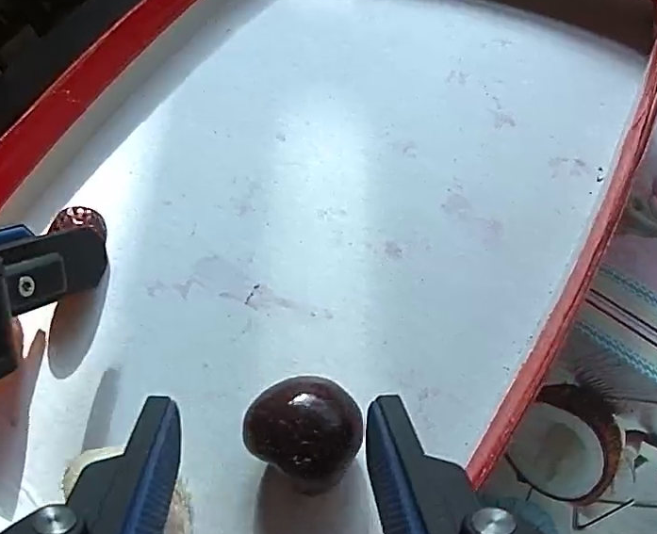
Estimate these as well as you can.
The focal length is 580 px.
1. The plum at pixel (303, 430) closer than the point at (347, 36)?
Yep
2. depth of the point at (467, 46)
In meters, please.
Roughly 0.209 meters
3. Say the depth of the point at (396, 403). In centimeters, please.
Roughly 11.6 centimeters
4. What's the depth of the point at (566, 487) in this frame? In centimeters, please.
Roughly 12.8 centimeters
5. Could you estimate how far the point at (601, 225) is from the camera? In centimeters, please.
Roughly 12.9 centimeters
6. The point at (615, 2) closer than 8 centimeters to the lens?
Nope
